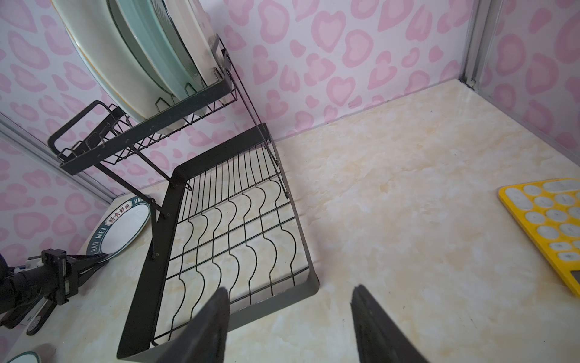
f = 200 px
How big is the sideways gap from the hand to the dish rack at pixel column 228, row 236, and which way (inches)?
4.5 inches left.

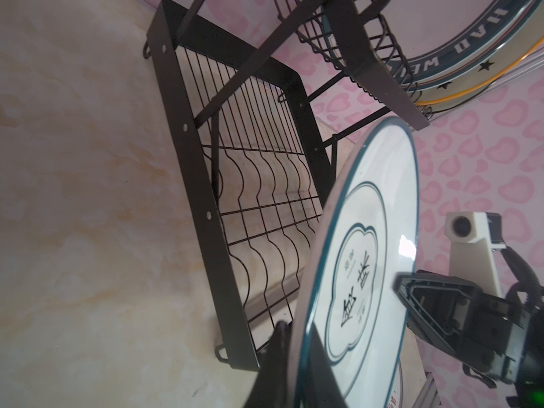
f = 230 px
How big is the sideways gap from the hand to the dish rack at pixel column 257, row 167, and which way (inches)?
2.1 inches left.

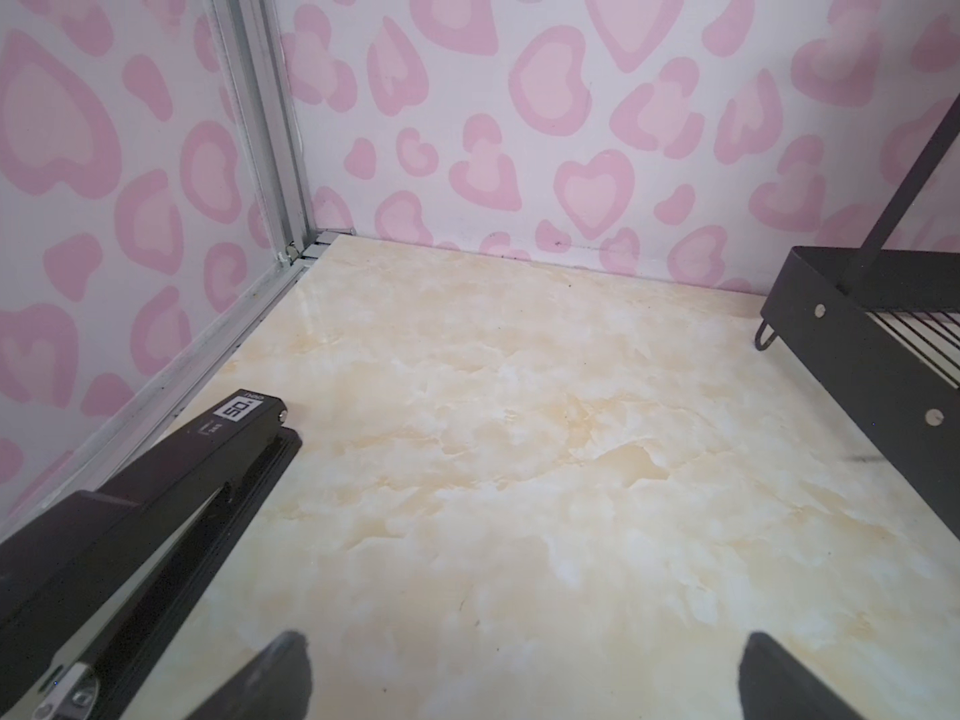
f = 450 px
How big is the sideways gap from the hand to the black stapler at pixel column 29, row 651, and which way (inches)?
5.5 inches left.

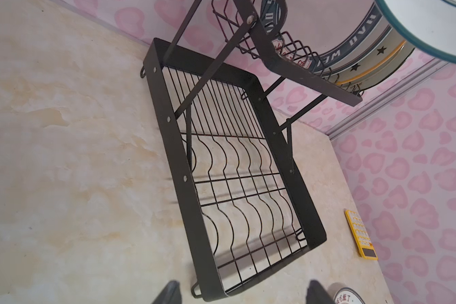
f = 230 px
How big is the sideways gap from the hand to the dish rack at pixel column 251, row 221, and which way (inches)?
0.9 inches right.

